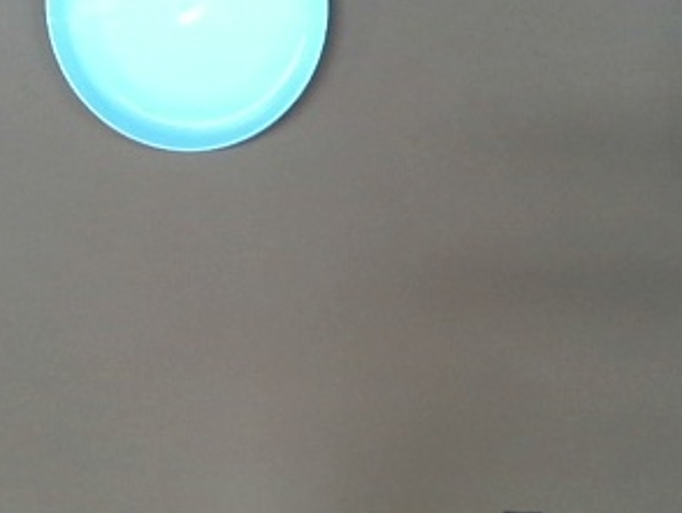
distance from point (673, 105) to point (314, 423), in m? The straight-line distance between point (673, 105) and point (314, 423) is 0.335 metres.
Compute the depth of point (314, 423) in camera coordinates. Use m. Point (314, 423) sits 0.670 metres from the camera.
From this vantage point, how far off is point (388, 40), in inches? The estimated depth of point (388, 40) from the camera is 23.4 inches.
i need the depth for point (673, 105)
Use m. The estimated depth of point (673, 105) from the camera is 0.604 metres.
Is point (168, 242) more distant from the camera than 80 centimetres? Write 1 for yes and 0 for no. 0
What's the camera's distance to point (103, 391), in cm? Point (103, 391) sits 66.6 centimetres from the camera.
